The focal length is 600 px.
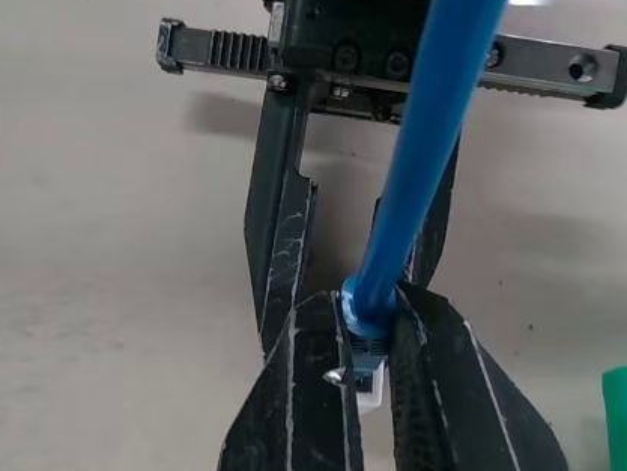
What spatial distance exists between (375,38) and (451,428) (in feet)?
0.275

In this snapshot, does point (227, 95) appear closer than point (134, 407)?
No

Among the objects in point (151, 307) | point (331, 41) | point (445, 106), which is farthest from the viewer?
point (151, 307)

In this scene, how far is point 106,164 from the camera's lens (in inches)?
6.32

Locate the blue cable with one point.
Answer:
[436,130]

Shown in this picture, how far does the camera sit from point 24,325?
14.3cm

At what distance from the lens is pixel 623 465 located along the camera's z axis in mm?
126

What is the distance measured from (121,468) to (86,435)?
0.037 ft

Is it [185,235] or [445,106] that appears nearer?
[445,106]

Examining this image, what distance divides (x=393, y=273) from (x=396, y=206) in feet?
0.045

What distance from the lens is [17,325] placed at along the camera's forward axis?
14.3 centimetres

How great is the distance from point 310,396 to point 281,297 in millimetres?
65

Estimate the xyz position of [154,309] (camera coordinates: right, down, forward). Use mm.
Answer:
(-40, 19, 149)

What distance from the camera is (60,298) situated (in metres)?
0.147

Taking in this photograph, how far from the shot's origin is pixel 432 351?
0.073 metres

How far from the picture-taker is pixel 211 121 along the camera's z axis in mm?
169

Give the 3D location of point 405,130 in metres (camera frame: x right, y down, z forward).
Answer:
(0.009, -0.011, 0.061)

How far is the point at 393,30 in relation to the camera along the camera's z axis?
121mm
